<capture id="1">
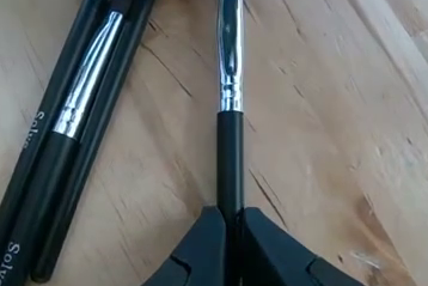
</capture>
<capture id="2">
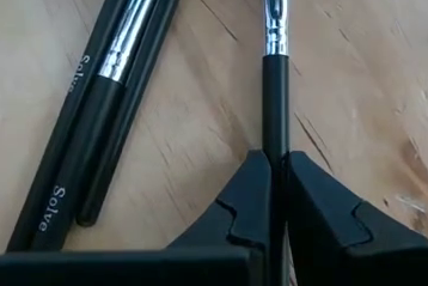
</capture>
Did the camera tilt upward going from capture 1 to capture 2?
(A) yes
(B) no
B

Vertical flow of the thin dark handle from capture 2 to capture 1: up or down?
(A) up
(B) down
B

